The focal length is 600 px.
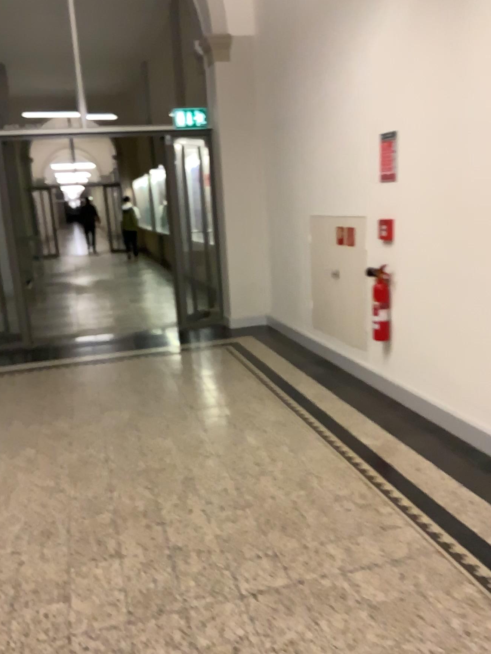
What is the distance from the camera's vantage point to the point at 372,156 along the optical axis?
4087 millimetres

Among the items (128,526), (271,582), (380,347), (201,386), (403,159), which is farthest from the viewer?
(201,386)

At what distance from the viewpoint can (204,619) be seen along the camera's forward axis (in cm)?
205

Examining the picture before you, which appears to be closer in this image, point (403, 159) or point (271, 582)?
point (271, 582)

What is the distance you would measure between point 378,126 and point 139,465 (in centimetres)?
260

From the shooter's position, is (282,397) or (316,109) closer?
(282,397)

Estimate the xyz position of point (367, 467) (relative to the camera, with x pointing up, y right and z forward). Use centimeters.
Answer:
(-73, 63, 312)

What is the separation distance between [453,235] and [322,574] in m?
1.95

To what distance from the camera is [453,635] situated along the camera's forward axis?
1.92m

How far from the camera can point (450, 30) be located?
312 centimetres

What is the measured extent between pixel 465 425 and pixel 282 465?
1044 millimetres

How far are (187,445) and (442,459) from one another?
1430 millimetres

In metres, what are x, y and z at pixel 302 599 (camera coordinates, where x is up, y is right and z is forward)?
(-0.96, 0.20, 2.12)

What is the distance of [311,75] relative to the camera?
4.82m

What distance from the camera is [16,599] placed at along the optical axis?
220cm

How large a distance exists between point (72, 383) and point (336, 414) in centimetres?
223

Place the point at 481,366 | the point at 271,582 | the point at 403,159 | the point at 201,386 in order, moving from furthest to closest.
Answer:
the point at 201,386 > the point at 403,159 > the point at 481,366 > the point at 271,582

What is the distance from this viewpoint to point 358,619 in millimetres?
2003

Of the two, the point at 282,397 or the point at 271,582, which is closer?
the point at 271,582

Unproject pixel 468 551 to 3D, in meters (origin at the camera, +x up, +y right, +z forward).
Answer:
(-0.89, 0.87, 2.37)

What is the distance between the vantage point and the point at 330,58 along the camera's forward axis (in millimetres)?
4450

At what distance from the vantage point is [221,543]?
252 cm

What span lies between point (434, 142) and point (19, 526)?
2927mm
